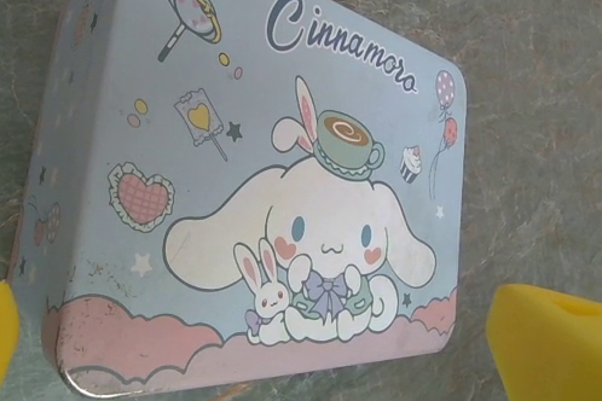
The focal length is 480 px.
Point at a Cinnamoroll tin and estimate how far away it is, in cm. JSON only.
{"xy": [264, 141], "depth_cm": 14.9}
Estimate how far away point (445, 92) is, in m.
0.21
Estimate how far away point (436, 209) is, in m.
0.20
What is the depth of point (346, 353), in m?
0.17
